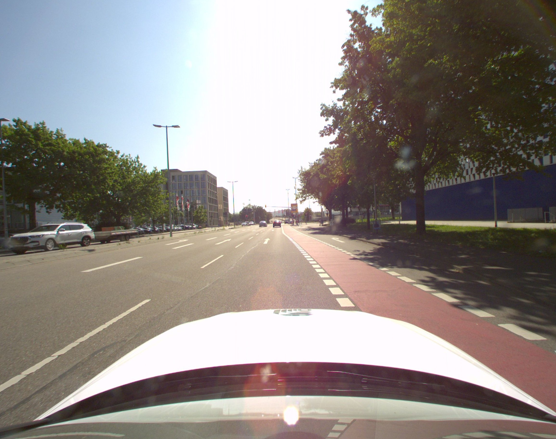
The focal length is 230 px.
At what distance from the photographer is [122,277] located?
22.3 ft

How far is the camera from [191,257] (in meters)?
10.4

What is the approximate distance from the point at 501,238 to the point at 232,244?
15423mm

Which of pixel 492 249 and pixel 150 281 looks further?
pixel 492 249

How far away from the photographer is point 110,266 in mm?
8507

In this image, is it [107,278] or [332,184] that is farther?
[332,184]

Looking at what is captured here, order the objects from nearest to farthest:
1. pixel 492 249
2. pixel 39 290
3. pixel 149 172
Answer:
pixel 39 290 < pixel 492 249 < pixel 149 172

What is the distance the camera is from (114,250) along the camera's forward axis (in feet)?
44.6

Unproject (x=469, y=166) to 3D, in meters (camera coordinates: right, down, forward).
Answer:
(23.70, -6.52, 27.70)

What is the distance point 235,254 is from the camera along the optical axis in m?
10.9

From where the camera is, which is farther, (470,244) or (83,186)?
(83,186)

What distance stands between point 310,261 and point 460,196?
3123cm

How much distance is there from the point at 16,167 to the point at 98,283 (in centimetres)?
2290

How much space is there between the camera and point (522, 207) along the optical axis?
71.1 ft

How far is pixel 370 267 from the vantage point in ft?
23.7

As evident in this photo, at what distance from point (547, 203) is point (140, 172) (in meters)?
46.5

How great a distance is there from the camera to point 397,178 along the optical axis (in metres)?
17.1

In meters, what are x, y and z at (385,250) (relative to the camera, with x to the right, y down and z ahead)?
(5.37, 1.50, 11.32)

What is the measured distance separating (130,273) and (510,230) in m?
20.0

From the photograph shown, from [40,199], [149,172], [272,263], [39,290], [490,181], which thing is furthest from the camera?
[149,172]

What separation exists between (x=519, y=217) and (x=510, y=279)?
25.3 m

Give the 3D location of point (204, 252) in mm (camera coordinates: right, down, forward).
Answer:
(-3679, 1633, 12101)

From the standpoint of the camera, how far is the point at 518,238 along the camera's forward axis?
11380 millimetres
